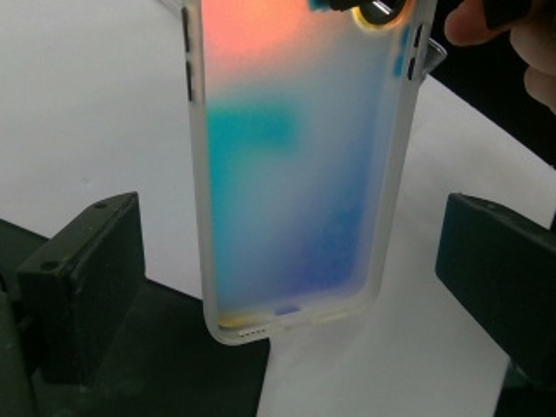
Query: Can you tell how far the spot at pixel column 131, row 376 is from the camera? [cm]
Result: 14.8 centimetres
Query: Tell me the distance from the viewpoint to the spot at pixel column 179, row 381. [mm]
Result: 154 millimetres
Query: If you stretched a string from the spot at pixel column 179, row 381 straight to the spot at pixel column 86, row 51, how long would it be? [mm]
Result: 235 millimetres
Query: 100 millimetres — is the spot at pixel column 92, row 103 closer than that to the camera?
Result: No
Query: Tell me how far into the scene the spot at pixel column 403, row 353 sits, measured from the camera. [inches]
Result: 8.6 inches
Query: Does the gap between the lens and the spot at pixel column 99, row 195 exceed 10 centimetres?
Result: Yes
